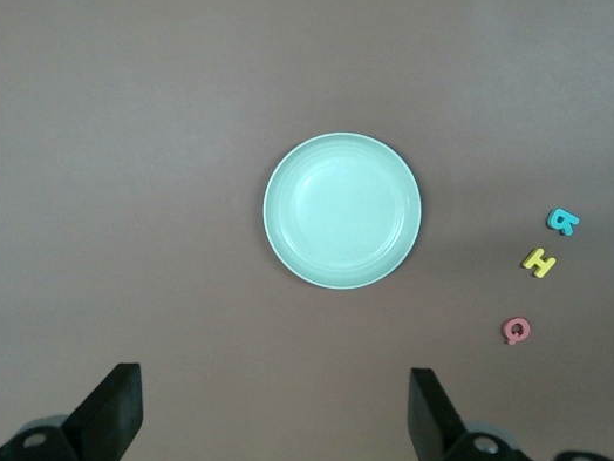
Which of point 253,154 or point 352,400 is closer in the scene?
point 253,154

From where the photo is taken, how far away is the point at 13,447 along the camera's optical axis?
0.10m

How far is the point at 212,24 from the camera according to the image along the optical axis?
566mm

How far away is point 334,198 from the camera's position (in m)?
0.59

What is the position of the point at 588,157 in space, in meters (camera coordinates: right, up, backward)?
(0.364, 0.094, -0.581)

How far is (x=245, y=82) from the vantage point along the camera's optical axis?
57.6 centimetres

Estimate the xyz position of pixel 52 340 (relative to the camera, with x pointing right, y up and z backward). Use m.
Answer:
(-0.360, -0.155, -0.639)

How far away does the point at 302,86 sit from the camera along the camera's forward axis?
575 millimetres

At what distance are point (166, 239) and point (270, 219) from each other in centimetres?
14.7

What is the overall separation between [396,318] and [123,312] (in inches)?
14.81

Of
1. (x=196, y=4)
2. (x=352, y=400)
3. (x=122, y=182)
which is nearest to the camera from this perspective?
(x=196, y=4)

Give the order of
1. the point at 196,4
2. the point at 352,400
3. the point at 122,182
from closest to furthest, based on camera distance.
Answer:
1. the point at 196,4
2. the point at 122,182
3. the point at 352,400

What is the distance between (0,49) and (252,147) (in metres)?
0.35

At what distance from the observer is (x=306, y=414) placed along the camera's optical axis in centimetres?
64.7

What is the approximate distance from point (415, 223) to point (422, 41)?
229 millimetres

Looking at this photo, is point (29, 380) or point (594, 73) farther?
point (29, 380)

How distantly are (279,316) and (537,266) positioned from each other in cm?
35.1

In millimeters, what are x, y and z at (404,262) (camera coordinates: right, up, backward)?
(130, -42, -608)

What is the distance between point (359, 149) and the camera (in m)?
0.57

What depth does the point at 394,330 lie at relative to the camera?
62.4cm

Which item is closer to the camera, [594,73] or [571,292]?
[594,73]

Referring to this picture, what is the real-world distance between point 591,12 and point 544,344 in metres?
0.43

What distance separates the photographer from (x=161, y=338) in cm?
63.5
